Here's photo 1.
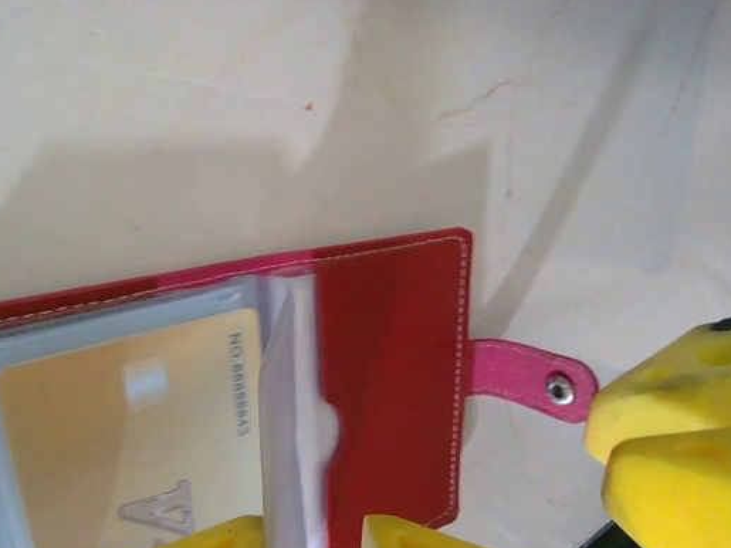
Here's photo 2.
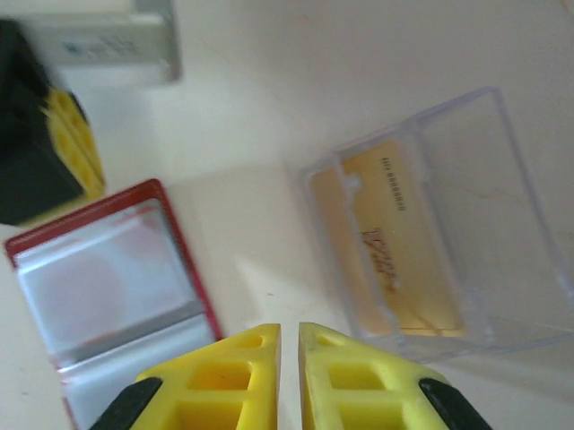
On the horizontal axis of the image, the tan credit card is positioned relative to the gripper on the right.
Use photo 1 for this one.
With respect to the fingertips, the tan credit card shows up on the left side of the frame.
